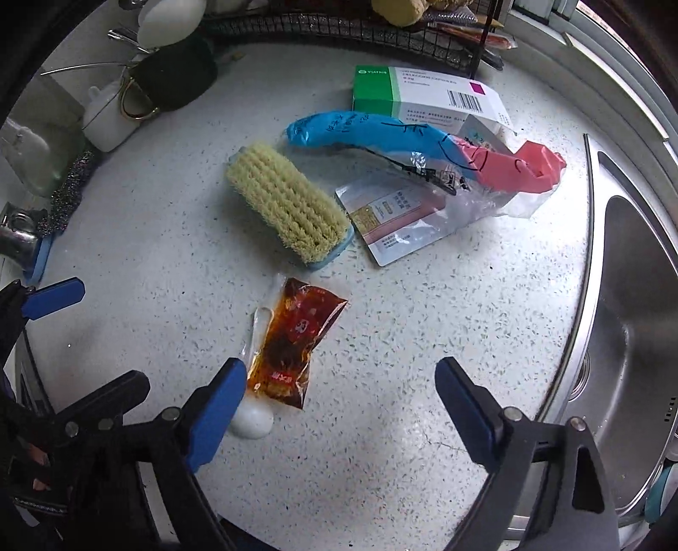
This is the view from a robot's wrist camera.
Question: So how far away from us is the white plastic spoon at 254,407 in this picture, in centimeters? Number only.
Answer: 13.2

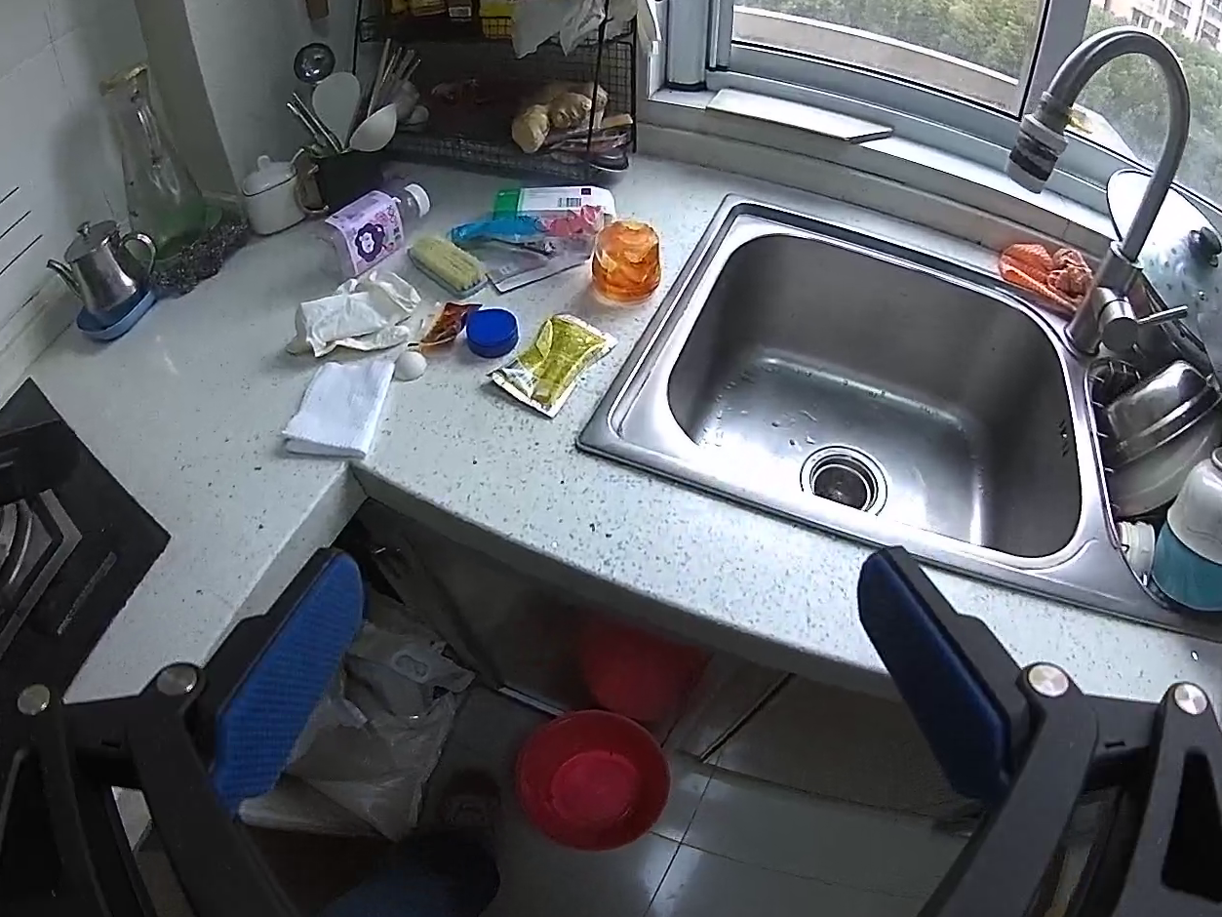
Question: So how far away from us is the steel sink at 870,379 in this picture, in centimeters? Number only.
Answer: 70.8

